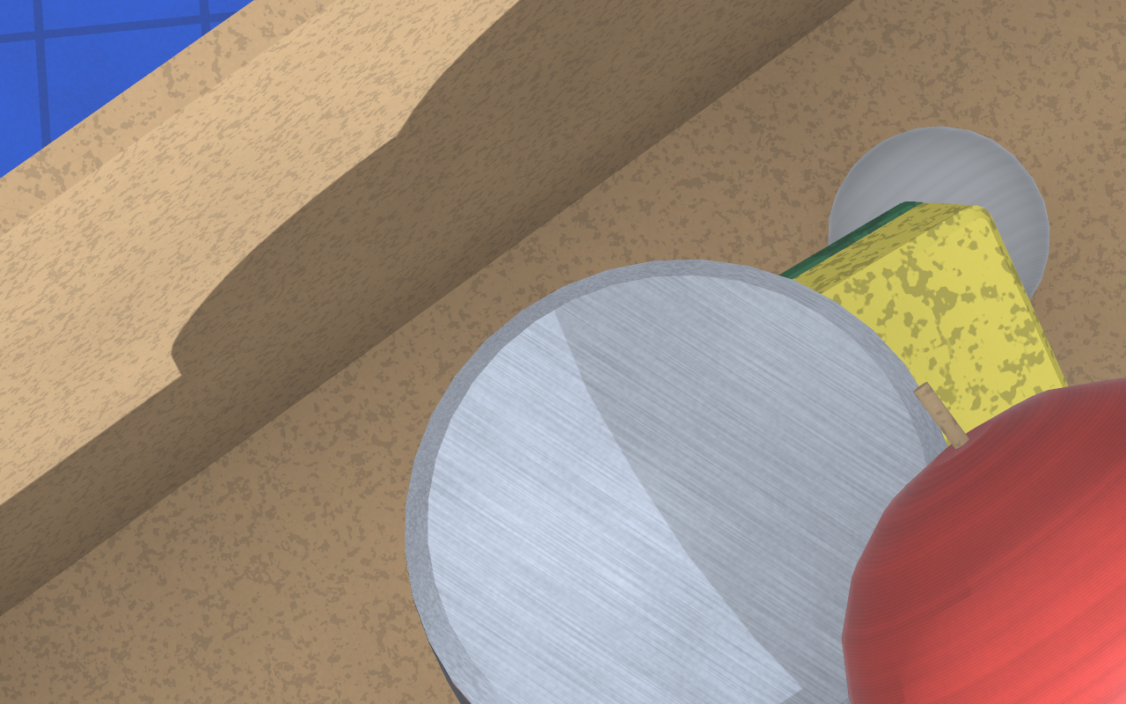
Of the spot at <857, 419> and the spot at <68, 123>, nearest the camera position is the spot at <857, 419>.
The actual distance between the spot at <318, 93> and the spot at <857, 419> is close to 97 mm.
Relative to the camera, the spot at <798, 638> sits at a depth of 651 mm.
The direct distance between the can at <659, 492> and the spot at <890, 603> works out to 65 mm.
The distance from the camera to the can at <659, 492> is 660 mm.
